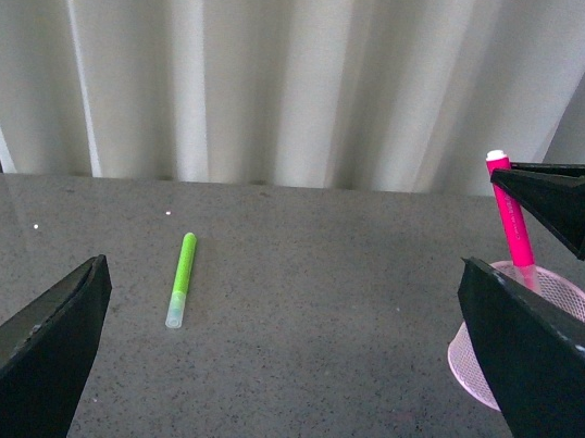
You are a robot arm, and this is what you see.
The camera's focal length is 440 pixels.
You point straight at the green marker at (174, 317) after moving 7.5 centimetres left and 26.3 centimetres down.
The pink pen is positioned to the gripper's right.
The distance between the lens and the green marker is 43.2 centimetres.
